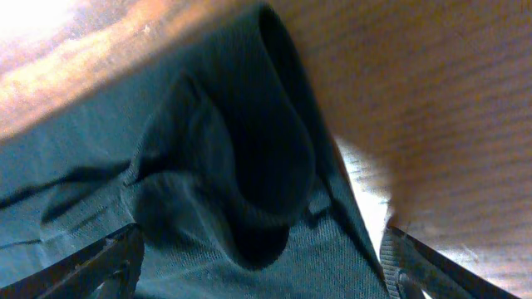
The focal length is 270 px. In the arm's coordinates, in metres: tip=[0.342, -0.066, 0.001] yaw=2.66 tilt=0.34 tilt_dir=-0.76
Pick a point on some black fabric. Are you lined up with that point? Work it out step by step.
Black fabric: at (191, 154)
Where the gripper would land: (262, 247)
Error right in the image ~ -0.030 m
Error up in the image ~ 0.029 m
Image right, in the arm's axes = (cos(yaw), sin(yaw)) = (cos(2.66), sin(2.66)) = (-0.886, 0.463)
Image up, in the arm's axes = (-sin(yaw), cos(yaw)) = (-0.463, -0.886)
Move = error right * image right + error up * image up = -0.030 * (-0.886, 0.463) + 0.029 * (-0.463, -0.886) = (0.013, -0.040) m
Goal = tip + move = (0.342, -0.066) + (0.013, -0.040) = (0.355, -0.106) m
Distance to move = sqrt(0.013**2 + (-0.040)**2) = 0.042 m
Lined up (within 0.02 m)? 0.042 >= 0.02, so no
